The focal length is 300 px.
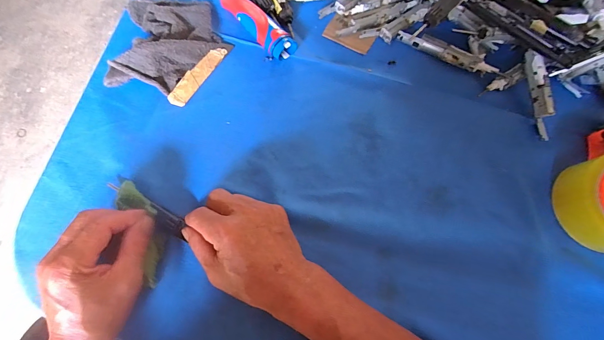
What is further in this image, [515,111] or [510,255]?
[515,111]

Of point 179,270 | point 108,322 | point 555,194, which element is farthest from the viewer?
point 555,194

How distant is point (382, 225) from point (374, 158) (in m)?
0.080

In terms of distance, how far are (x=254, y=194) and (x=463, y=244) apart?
0.237 meters

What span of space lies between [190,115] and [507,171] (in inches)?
15.23

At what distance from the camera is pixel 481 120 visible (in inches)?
15.37

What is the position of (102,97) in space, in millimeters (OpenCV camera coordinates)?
(-250, -91, 372)

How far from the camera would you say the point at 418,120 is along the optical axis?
0.387m

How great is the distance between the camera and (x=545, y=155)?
0.371 meters

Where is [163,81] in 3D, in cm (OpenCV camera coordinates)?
(-17.7, -11.3, 38.1)

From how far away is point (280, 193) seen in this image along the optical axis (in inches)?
13.56

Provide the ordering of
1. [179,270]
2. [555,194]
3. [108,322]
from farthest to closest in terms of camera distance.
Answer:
[555,194] > [179,270] > [108,322]

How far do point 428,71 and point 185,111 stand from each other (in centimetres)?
31.9

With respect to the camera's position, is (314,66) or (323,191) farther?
(314,66)

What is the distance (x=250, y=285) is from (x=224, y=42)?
1.026 ft

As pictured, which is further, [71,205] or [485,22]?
[485,22]

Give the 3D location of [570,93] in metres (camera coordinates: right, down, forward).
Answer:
(0.354, -0.101, 0.410)

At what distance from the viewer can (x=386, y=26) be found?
0.410m

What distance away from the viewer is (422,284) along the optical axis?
32.7cm

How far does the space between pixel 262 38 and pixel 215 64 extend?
0.231ft

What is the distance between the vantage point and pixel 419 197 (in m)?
0.358

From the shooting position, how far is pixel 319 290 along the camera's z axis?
282 mm

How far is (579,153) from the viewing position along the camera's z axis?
1.255ft
